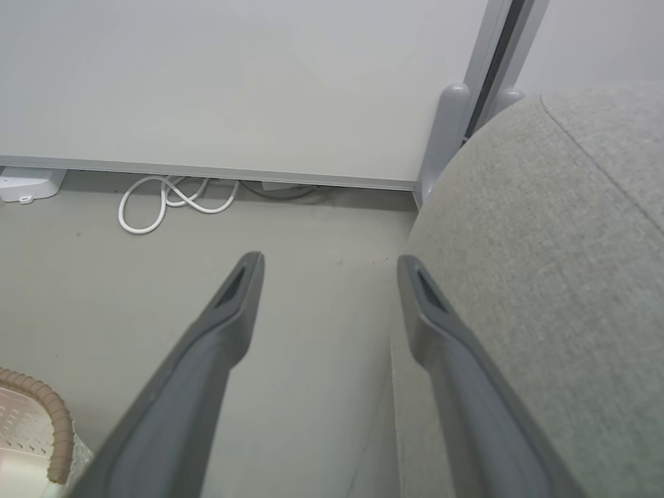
farther target (the small white box at (30, 184), the spot at pixel (447, 126)) ... small white box at (30, 184)
the spot at pixel (68, 315) to the small white box at (30, 184) straight line (cm) ... 30.6
the spot at pixel (297, 475) observed depth (cm) ... 33.4
Distance (the spot at pixel (307, 329), the spot at pixel (63, 369)) (cm) ... 29.1
